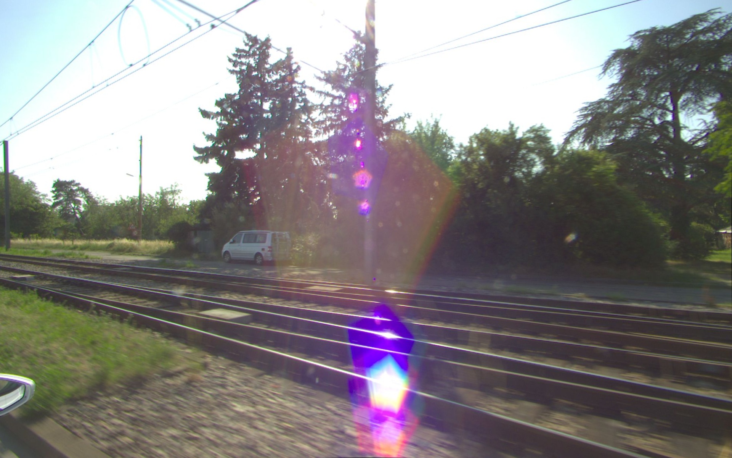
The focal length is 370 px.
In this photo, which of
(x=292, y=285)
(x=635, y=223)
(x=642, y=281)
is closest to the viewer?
(x=292, y=285)

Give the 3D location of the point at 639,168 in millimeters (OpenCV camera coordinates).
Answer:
(15858, -3773, 21767)

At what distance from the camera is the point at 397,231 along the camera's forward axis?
17.9 metres

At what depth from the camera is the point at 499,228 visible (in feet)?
52.8

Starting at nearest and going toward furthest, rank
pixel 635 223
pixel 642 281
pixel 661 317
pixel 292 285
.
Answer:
pixel 661 317 → pixel 292 285 → pixel 642 281 → pixel 635 223

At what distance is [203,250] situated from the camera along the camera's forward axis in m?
28.4

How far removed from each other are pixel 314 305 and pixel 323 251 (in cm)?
1286

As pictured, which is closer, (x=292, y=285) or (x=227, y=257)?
(x=292, y=285)

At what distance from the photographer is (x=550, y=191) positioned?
47.0 ft

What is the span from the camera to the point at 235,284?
11.6 metres

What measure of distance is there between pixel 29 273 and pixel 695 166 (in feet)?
113

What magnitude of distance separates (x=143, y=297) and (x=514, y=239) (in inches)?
534

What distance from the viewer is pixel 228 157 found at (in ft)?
122

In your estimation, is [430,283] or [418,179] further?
[418,179]

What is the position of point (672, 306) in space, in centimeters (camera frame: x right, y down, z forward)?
(669, 147, 818)

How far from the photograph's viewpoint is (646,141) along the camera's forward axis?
21813 millimetres

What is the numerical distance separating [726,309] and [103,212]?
9291 centimetres

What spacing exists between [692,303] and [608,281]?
219 inches

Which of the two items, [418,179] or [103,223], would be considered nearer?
[418,179]

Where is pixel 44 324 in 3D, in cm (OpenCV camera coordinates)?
(-473, 125, 549)

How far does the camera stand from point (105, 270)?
16875mm

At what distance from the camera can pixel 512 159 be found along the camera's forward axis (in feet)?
52.7

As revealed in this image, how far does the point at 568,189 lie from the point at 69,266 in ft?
78.5
